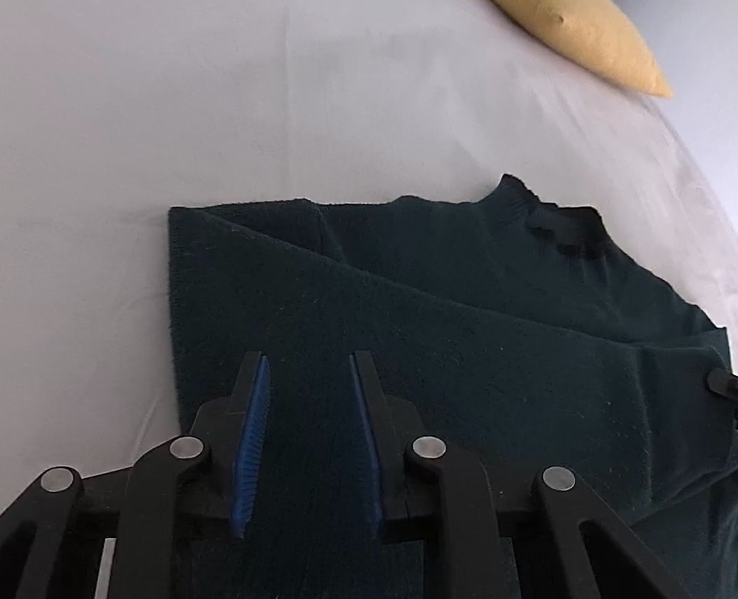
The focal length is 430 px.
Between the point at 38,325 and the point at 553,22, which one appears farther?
the point at 553,22

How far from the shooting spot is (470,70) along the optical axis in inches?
16.82

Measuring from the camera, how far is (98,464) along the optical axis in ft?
0.443

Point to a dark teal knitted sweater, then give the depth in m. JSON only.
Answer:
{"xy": [459, 349], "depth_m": 0.207}

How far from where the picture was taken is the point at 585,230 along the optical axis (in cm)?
32.9

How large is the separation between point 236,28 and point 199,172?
177mm

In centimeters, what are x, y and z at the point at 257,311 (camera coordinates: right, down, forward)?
(-4.7, 0.5, 17.8)

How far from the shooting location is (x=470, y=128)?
35.9 centimetres

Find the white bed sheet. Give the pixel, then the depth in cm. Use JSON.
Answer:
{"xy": [74, 117], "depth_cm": 19.6}

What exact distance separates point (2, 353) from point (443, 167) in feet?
0.995

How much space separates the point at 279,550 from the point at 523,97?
19.31 inches

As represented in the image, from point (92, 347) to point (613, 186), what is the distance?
19.64 inches

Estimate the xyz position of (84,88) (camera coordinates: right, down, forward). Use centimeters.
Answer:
(-17.8, -13.2, 20.8)

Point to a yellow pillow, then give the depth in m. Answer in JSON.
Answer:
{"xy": [558, 6], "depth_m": 0.524}

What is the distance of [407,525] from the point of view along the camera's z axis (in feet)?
0.222

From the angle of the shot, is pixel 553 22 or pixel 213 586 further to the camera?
pixel 553 22

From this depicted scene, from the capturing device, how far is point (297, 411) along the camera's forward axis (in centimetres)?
16.6

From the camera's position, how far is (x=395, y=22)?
16.60 inches

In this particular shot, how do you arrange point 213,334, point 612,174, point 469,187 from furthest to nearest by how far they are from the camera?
point 612,174, point 469,187, point 213,334

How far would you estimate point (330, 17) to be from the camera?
369mm
